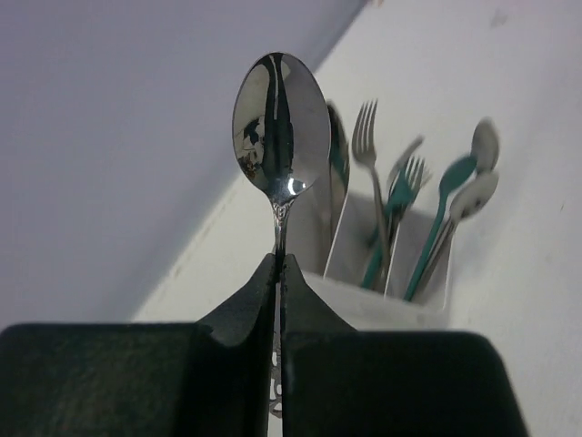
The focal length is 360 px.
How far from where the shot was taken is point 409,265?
34.7cm

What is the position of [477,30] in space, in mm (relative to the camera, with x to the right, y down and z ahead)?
(286, -301, 553)

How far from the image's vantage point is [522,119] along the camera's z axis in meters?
0.447

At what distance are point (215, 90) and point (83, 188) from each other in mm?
238

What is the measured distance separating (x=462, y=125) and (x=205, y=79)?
1.214 feet

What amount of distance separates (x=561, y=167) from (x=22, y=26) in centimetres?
58.7

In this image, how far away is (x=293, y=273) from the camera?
12.1cm

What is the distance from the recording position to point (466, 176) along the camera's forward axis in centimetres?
32.1

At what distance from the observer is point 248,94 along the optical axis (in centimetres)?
11.7

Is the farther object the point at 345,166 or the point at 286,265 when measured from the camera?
the point at 345,166

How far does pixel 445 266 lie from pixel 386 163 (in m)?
0.204

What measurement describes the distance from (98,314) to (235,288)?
0.214 metres

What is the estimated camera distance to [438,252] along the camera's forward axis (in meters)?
0.342

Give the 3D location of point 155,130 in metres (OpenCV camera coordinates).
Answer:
(-0.195, -0.125, 0.487)

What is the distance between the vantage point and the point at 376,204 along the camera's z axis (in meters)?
0.334

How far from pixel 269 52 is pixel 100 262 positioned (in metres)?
0.439

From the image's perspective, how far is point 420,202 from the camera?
44.2cm

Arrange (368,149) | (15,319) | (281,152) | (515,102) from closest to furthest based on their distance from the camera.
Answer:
(281,152)
(368,149)
(15,319)
(515,102)

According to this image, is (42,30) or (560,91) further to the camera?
(560,91)

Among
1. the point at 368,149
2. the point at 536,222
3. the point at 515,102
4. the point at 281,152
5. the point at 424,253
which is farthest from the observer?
the point at 515,102

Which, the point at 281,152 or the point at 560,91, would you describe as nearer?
the point at 281,152

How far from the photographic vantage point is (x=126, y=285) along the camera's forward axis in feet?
1.753

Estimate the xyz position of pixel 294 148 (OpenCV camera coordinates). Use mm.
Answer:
(-1, -25, 122)
